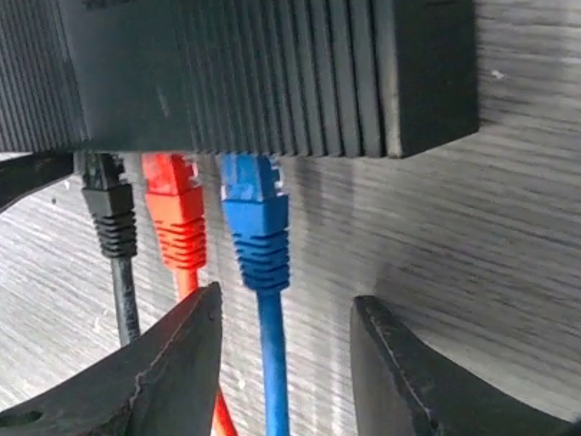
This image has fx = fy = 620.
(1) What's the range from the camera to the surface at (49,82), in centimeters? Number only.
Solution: 15.8
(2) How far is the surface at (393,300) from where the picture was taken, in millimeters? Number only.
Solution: 145
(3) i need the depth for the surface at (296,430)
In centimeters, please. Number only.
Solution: 18.4
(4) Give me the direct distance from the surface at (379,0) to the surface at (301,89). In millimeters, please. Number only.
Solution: 21
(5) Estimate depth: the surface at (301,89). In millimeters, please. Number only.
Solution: 110
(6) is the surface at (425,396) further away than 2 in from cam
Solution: yes
